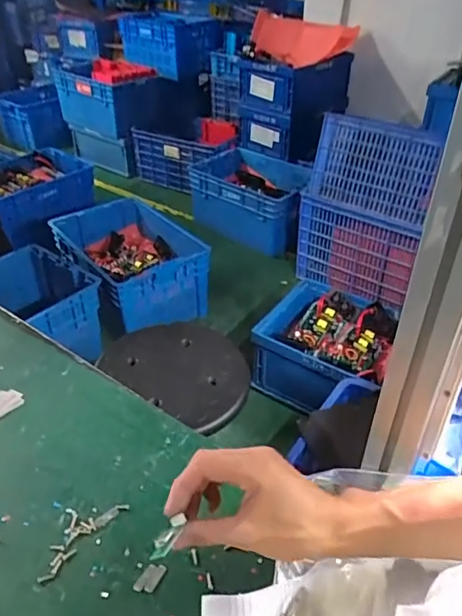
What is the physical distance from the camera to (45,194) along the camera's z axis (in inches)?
85.48

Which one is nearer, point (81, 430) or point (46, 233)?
point (81, 430)

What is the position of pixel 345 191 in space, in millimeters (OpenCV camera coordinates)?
(418, -426, 1795)

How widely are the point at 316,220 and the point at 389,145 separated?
386mm

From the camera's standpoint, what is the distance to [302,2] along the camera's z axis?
2421 mm

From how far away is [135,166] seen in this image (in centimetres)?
269.3

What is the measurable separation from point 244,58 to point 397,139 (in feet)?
2.987

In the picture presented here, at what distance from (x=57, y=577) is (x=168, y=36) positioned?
8.393 ft

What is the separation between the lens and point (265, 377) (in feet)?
5.199

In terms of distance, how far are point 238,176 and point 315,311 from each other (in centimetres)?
109.2

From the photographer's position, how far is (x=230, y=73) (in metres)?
2.386

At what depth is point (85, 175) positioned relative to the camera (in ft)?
7.273

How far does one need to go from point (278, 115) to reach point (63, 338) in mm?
1441

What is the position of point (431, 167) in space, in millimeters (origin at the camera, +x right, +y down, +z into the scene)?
(649, -456, 1592)

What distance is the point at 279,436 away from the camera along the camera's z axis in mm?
1490

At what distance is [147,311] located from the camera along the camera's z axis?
168.8 cm

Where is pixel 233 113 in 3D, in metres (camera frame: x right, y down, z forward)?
(0.011, -0.994, 2.511)

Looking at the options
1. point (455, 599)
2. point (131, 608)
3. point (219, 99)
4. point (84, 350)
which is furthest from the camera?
point (219, 99)

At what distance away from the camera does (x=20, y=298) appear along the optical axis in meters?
1.788

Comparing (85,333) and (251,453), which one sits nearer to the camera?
(251,453)

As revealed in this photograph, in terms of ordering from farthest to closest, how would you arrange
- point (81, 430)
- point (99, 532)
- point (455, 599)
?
point (81, 430) > point (99, 532) > point (455, 599)

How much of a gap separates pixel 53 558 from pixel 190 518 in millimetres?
172

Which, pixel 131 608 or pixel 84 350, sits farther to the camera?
pixel 84 350
